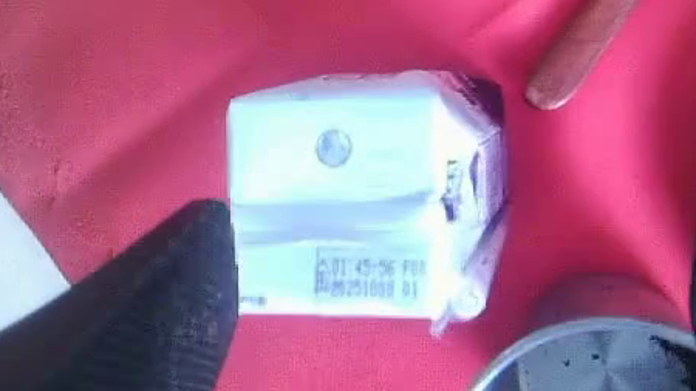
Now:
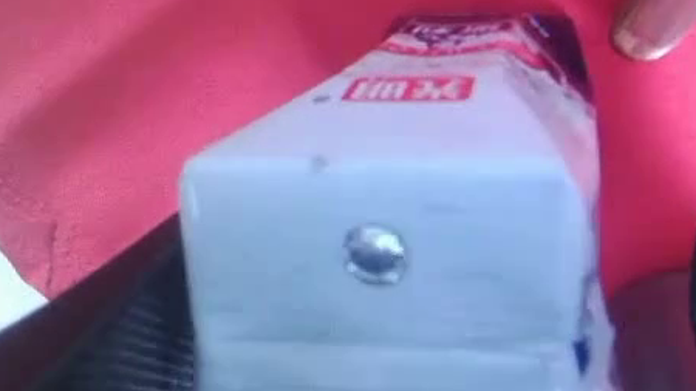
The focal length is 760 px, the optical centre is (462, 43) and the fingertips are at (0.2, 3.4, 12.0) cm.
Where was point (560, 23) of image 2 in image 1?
[487, 82]
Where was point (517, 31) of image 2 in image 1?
[446, 73]
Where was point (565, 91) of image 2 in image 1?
[475, 110]
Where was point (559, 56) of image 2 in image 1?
[479, 97]
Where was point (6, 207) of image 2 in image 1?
[78, 238]
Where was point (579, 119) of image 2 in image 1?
[478, 117]
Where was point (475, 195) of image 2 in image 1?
[389, 109]
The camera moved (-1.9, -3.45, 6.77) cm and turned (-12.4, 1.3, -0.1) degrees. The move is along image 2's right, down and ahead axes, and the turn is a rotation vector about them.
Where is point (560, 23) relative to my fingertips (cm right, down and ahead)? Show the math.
Match in image 1: (487, 82)
Lens distortion: small
With the camera's turn undone = (487, 82) rotated by (12.4, -1.3, 0.1) degrees = (470, -84)
Parallax in y = -84 - 23 = -107 px
Pixels from centre = -84 - 43 = -127 px
Depth = (focal length * move down - pixels from centre * move ahead) / parallax = (760 * (-3.45) - (-127) * 6.77) / (-107) = (-2622 - (-859.79)) / (-107) = -1762.21 / (-107) = 16.5 cm
Right of the camera = (x - centre x) * depth / focal length = (560 - 462) * 16.5 / 760 = 2.1 cm
Down from the camera = (y - centre y) * depth / focal length = (23 - 43) * 16.5 / 760 = -0.4 cm
Offset = (right, down, depth) - fingertips = (2.1, -0.4, 16.5) - (0.2, 3.4, 12.0) = (1.9, -3.8, 4.5) cm
Between the fingers? no
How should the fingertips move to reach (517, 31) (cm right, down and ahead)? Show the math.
Match in image 1: (446, 73)
Lens distortion: small
With the camera's turn undone = (446, 73) rotated by (12.4, -1.3, 0.1) degrees = (428, -93)
Parallax in y = -93 - 31 = -124 px
Pixels from centre = -93 - 43 = -136 px
Depth = (focal length * move down - pixels from centre * move ahead) / parallax = (760 * (-3.45) - (-136) * 6.77) / (-124) = (-2622 - (-920.72)) / (-124) = -1701.28 / (-124) = 13.7 cm
Right of the camera = (x - centre x) * depth / focal length = (517 - 462) * 13.7 / 760 = 1.0 cm
Down from the camera = (y - centre y) * depth / focal length = (31 - 43) * 13.7 / 760 = -0.2 cm
Offset = (right, down, depth) - fingertips = (1.0, -0.2, 13.7) - (0.2, 3.4, 12.0) = (0.8, -3.6, 1.7) cm
Between the fingers? no
